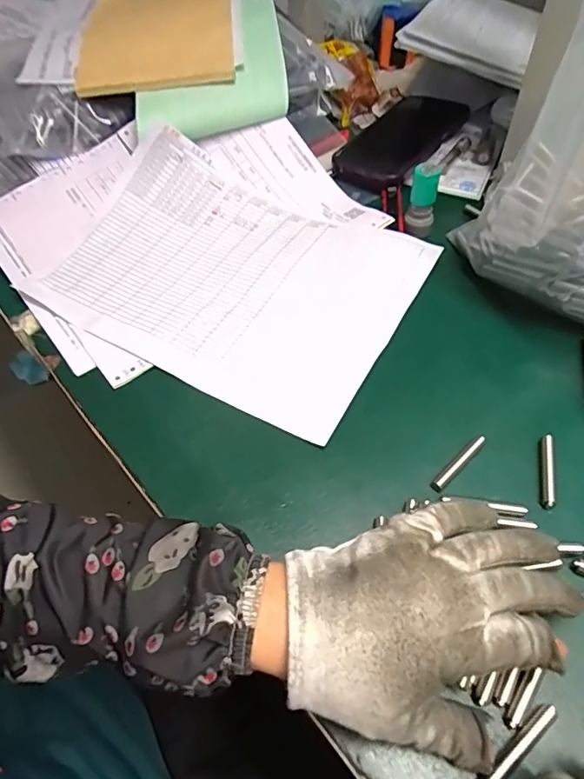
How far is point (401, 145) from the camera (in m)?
0.52
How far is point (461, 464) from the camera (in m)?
0.32
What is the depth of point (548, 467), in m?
0.31
